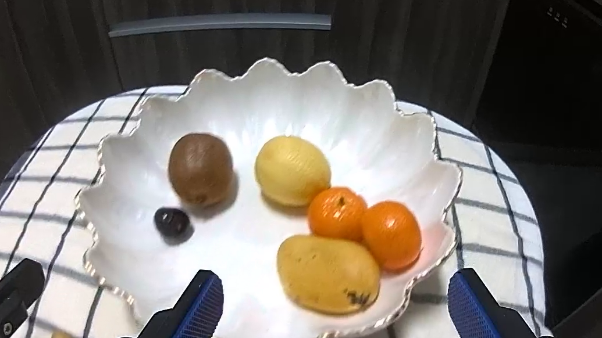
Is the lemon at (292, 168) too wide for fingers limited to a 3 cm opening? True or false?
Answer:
true
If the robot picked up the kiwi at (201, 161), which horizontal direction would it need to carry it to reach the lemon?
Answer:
right
